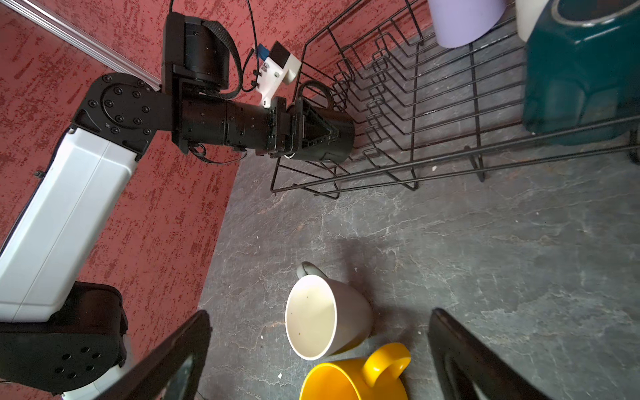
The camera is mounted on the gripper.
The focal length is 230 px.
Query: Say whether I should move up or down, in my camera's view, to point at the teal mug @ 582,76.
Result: Up.
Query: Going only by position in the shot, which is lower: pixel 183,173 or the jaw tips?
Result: The jaw tips.
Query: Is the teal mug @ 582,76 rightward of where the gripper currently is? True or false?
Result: True.
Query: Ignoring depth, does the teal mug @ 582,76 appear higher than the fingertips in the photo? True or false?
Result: True.
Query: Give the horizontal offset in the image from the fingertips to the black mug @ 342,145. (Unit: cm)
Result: 4.4 centimeters to the right.
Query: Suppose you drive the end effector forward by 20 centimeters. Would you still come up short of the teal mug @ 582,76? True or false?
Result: False.
